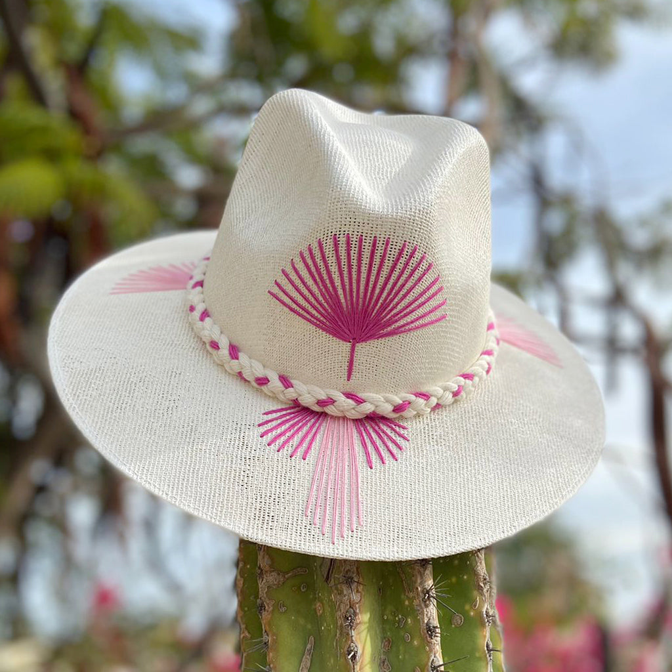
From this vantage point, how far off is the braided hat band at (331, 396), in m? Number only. 0.658
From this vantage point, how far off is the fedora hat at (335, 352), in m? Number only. 0.657
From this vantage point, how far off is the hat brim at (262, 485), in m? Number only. 0.628
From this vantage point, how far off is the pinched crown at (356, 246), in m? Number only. 0.637
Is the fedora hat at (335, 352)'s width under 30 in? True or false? True.
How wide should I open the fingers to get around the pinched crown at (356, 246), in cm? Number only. 17.5
